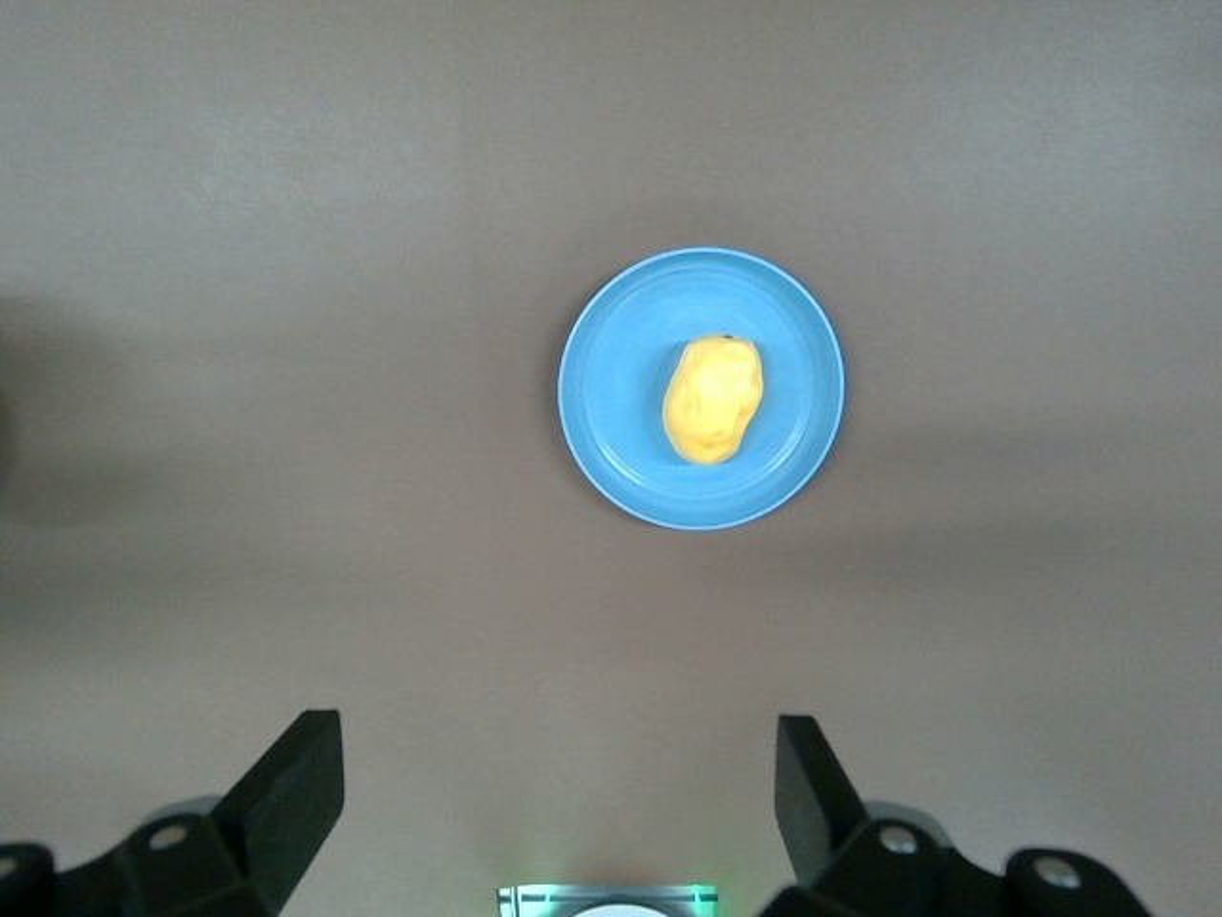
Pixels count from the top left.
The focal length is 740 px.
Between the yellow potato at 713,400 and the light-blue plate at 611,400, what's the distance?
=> approx. 0.081 meters
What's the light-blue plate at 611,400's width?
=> approx. 0.201 meters
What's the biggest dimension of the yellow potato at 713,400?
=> approx. 0.088 meters
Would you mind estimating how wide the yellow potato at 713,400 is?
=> approx. 0.060 meters
